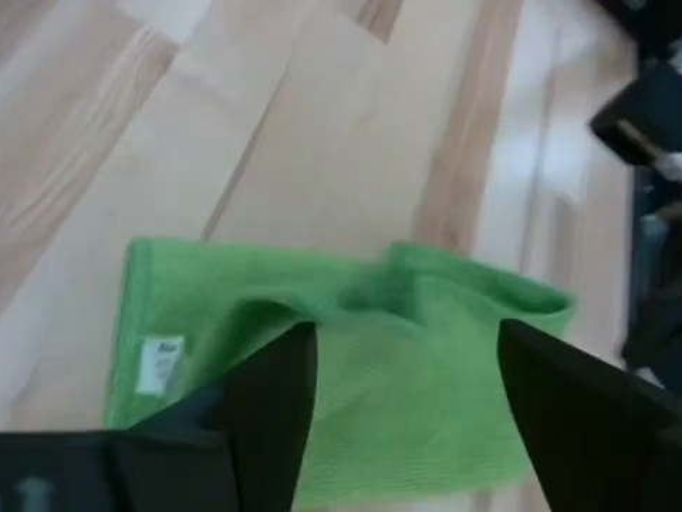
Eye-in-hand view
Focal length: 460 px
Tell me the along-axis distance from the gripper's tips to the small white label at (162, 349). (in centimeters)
4.6
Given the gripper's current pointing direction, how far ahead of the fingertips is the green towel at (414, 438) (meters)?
0.068
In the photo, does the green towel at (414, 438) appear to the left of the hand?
no
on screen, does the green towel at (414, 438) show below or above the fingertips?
below
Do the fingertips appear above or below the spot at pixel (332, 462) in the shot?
above
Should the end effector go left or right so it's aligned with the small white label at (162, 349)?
left
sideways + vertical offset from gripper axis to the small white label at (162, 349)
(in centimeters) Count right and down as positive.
-8.2, 3.0
